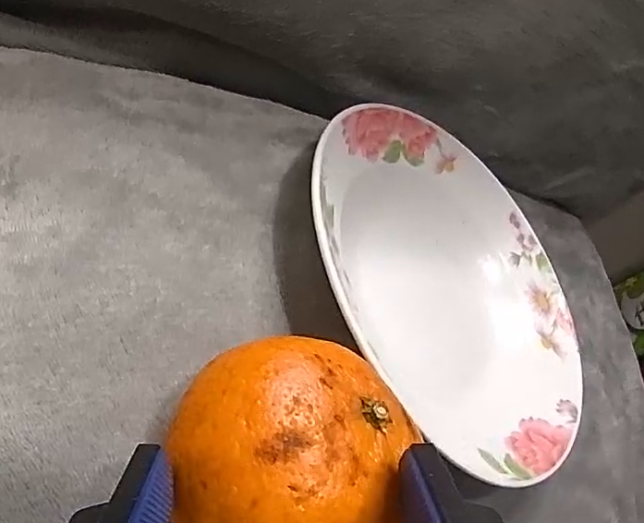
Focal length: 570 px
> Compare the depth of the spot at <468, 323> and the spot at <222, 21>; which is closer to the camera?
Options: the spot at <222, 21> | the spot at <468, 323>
the spot at <222, 21>
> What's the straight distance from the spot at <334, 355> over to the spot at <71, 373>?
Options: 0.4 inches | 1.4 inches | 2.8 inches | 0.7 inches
2.8 inches
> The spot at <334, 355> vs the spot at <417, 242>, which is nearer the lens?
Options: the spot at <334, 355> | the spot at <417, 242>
the spot at <334, 355>
